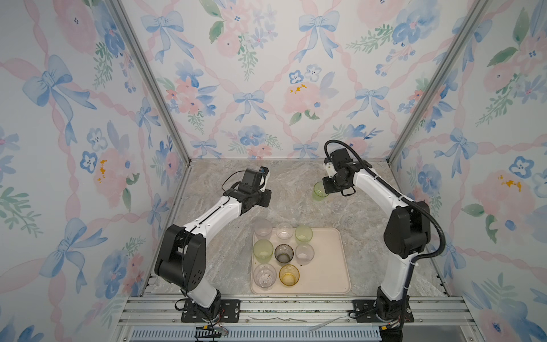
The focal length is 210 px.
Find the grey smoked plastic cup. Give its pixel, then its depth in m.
(284, 253), 0.878 m
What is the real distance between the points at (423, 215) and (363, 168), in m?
0.207
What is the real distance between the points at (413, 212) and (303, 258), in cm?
46.9
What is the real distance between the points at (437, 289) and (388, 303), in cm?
31.5
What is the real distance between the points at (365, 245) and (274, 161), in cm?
64.8
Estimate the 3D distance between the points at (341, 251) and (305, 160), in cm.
58.4
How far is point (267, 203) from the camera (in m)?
0.813
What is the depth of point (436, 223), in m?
0.469
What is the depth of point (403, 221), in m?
0.511
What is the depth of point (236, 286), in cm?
81.2
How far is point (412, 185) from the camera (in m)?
1.100
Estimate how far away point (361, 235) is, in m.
0.952
